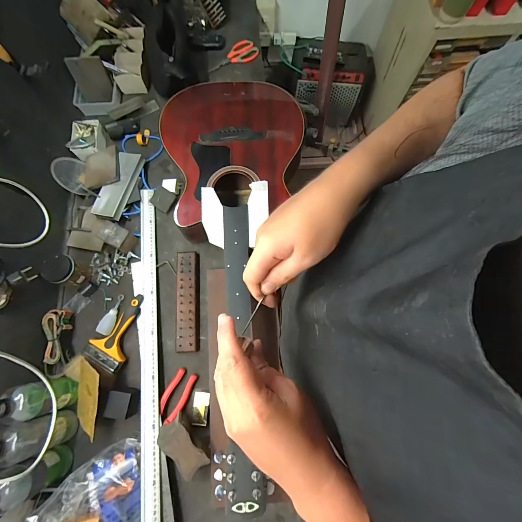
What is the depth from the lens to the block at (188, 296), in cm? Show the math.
Edges: (187, 252), (187, 352)
True size across the view ≈ 25.3 cm
Size in the image = 352 - 252 = 100 px
Focal length ≈ 270 px
Distance = focal length × true size / size in the image = 270 × 25.3 / 100 = 68.3 cm
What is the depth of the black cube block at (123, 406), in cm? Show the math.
Edges: (105, 404), (139, 404)
True size across the view ≈ 7.5 cm
Size in the image = 139 - 105 = 34 px
Distance = focal length × true size / size in the image = 270 × 7.5 / 34 = 59.6 cm
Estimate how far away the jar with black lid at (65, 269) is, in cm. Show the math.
Edges: (39, 271), (91, 272)
True size across the view ≈ 12.5 cm
Size in the image = √((91 - 39)² + (272 - 271)²) = 52 px
Distance = focal length × true size / size in the image = 270 × 12.5 / 52 = 64.9 cm
